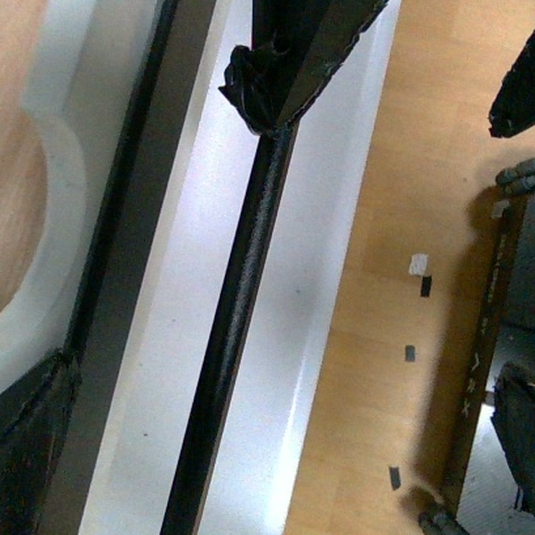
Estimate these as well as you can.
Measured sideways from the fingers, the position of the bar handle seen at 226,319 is 1.0 cm left.
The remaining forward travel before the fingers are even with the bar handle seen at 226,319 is 1.5 cm.
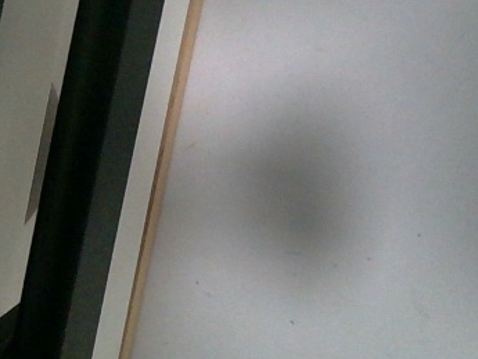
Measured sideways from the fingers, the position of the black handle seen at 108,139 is 2.4 cm left.
